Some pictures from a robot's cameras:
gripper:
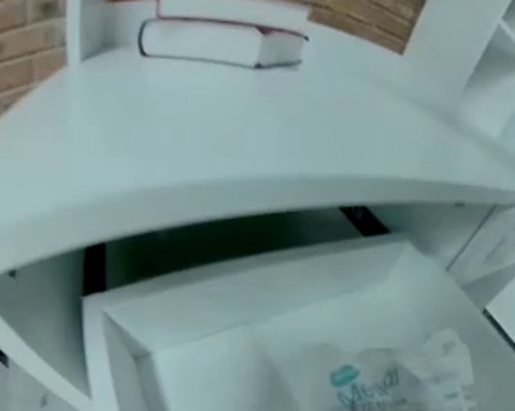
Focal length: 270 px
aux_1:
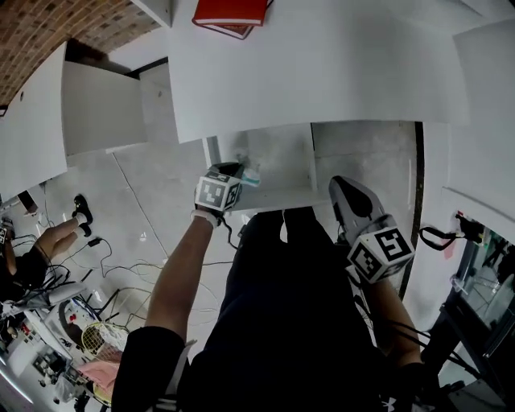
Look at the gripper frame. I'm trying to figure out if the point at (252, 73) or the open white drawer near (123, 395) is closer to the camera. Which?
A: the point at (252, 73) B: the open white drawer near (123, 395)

B: the open white drawer near (123, 395)

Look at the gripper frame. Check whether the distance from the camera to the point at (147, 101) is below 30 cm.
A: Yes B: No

A: Yes

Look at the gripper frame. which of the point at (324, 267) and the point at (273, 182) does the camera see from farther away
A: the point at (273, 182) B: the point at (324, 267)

B: the point at (324, 267)

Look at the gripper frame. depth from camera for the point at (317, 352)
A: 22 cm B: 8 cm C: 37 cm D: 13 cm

A: 22 cm

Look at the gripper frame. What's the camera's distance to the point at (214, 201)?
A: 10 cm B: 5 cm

A: 10 cm

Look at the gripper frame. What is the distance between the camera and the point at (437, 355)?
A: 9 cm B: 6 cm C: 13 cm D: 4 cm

A: 9 cm

